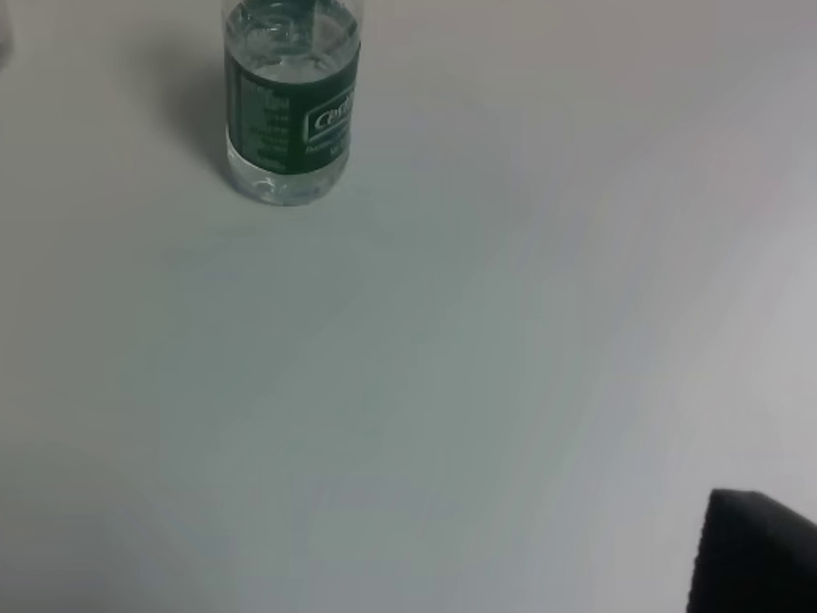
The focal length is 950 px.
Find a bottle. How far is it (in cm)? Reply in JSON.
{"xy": [291, 99], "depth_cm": 40.0}
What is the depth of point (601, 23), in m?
0.556
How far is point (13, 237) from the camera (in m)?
0.438
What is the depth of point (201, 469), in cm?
37.5
